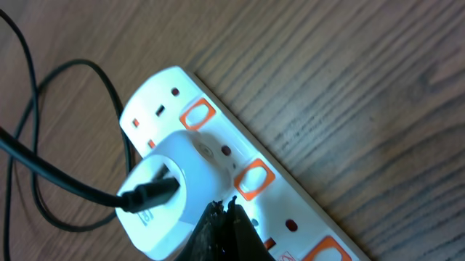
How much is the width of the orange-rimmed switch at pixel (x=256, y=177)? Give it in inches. 0.8
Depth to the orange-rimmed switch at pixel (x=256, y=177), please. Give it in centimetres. 13.5
